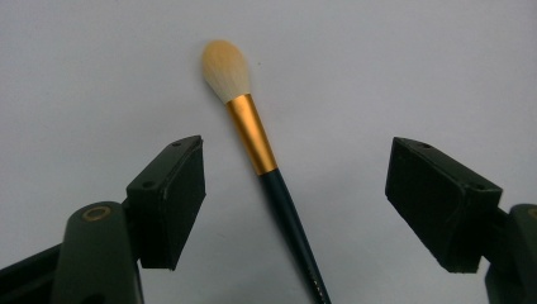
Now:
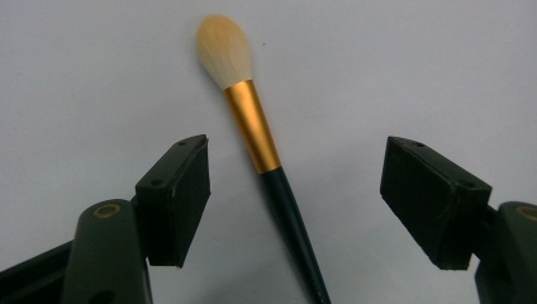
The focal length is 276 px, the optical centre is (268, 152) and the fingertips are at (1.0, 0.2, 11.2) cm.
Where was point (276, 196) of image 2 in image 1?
[274, 195]
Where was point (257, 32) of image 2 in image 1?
[254, 53]
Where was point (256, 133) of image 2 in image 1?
[255, 139]
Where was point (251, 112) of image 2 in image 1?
[250, 121]
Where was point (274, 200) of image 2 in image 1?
[272, 199]
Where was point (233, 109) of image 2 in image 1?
[234, 119]
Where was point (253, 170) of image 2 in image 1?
[252, 173]
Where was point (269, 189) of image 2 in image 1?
[267, 189]
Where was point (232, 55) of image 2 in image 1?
[233, 73]
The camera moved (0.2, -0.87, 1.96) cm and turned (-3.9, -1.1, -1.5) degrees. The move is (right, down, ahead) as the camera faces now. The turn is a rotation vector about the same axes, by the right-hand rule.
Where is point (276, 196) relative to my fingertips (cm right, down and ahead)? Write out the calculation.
Same point in image 1: (274, 195)
Lens distortion: small
With the camera's turn undone = (274, 195) rotated by (3.9, 1.1, 1.5) degrees = (278, 176)
Parallax in y = 176 − 196 = -20 px
Pixels from centre = 176 − 152 = 24 px
Depth = (focal length × move down − pixels from centre × move ahead) / parallax = (276 × (-0.87) − 24 × 1.96) / (-20) = (-240.12 − 47.04) / (-20) = -287.16 / (-20) = 14.4 cm
Right of the camera = (x − centre x) × depth / focal length = (276 − 268) × 14.4 / 276 = 0.4 cm
Down from the camera = (y − centre y) × depth / focal length = (196 − 152) × 14.4 / 276 = 2.3 cm
From the fingertips = (right, down, depth) − fingertips = (0.4, 2.3, 14.4) − (1.0, 0.2, 11.2) = (-0.6, 2.1, 3.2) cm
Between the fingers? no
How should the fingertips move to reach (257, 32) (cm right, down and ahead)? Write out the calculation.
Same point in image 1: (254, 53)
Lens distortion: small
With the camera's turn undone = (254, 53) rotated by (3.9, 1.1, 1.5) degrees = (262, 31)
Parallax in x = 262 − 257 = 5 px, too small to triangulate
Estimated depth ≈ 15.3 cm
Right of the camera = (x − centre x) × depth / focal length = (257 − 268) × 15.3 / 276 = -0.6 cm
Down from the camera = (y − centre y) × depth / focal length = (32 − 152) × 15.3 / 276 = -6.7 cm
From the fingertips = (right, down, depth) − fingertips = (-0.6, -6.7, 15.3) − (1.0, 0.2, 11.2) = (-1.6, -6.9, 4.1) cm
Between the fingers? no
